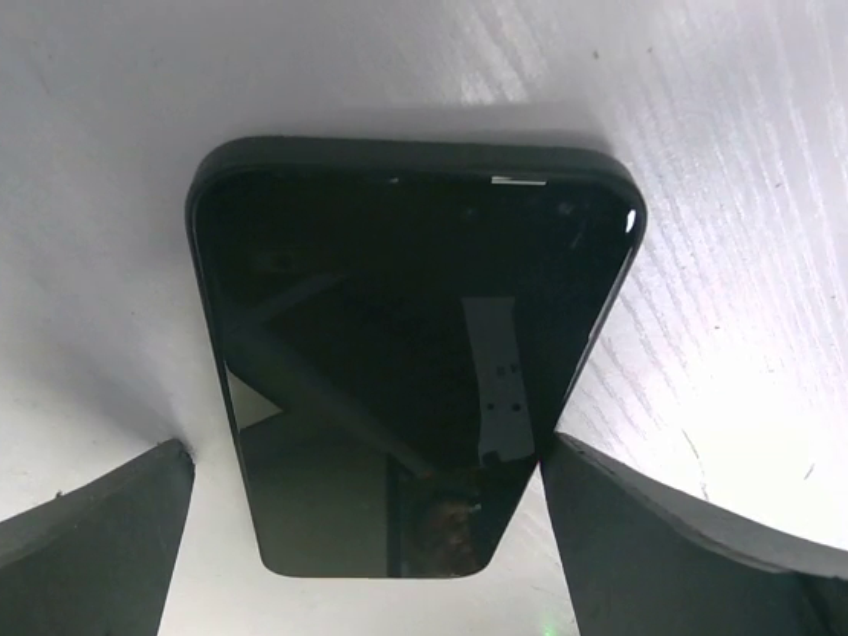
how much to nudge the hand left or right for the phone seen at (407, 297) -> Probably 0.3 inches to the right.
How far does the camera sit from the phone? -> About 4.1 inches from the camera.
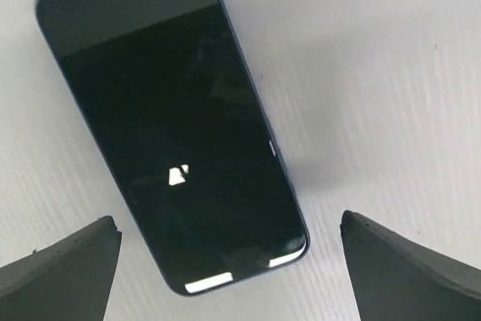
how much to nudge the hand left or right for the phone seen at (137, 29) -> Probably 1.4 inches to the left.
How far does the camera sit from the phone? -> About 5.9 inches from the camera.
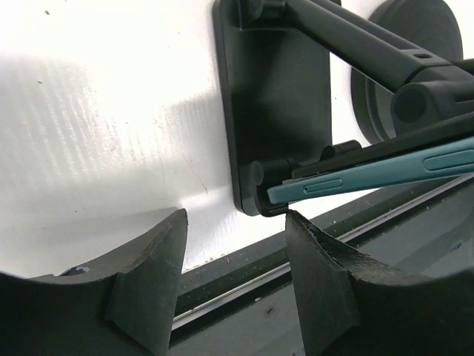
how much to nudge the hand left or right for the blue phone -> Probably 2.1 inches to the right.
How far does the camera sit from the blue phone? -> About 2.7 inches from the camera.
